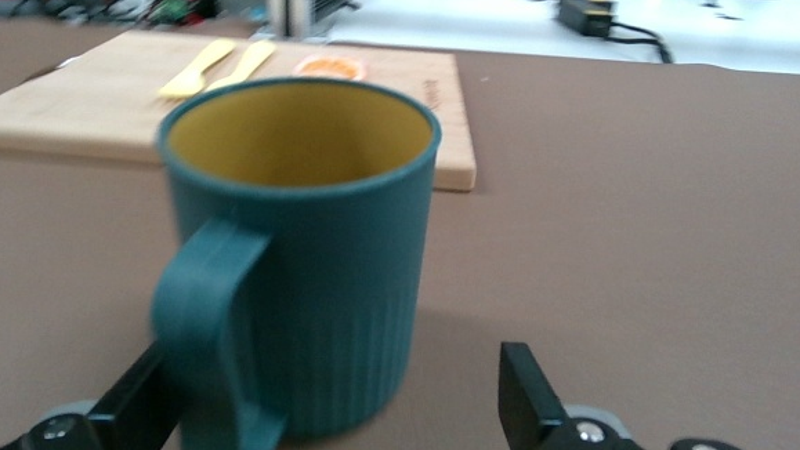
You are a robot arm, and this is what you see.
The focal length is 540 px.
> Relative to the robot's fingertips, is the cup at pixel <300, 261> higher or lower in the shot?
higher
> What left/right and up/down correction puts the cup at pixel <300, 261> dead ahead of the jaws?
left 0.3 inches; up 1.7 inches
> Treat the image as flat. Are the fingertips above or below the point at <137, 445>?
above
